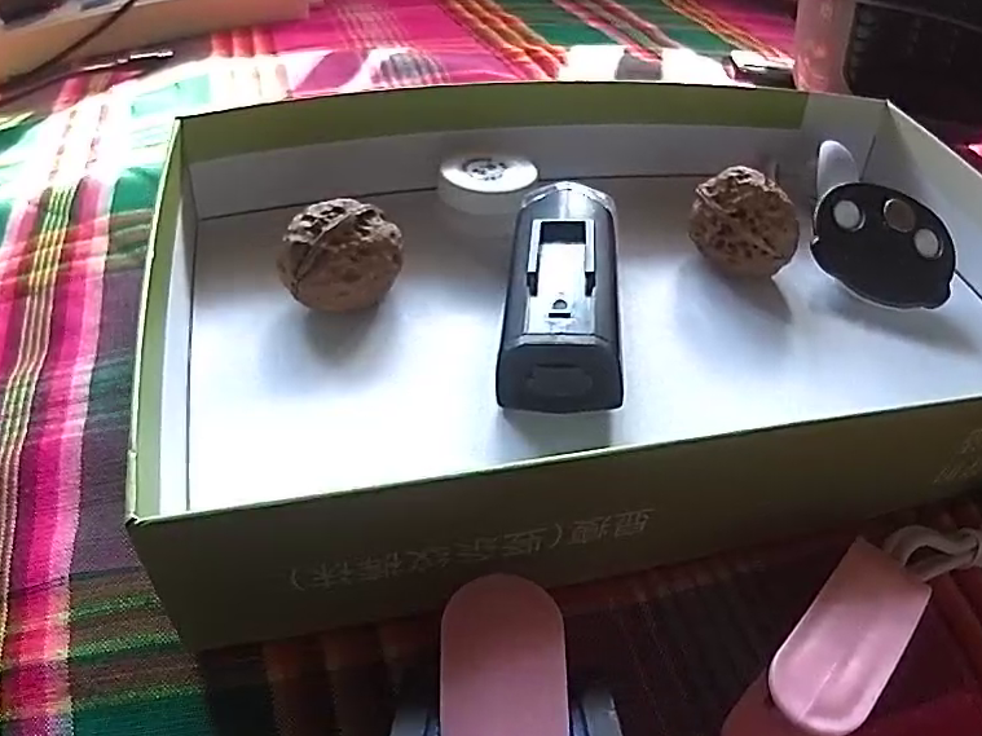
- In a selfie-style mirrored version of this photo, is the walnut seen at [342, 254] on the left side?
= no
- Suppose I mirror this picture across its horizontal axis. Would the walnut then appear on the right or left?
= left
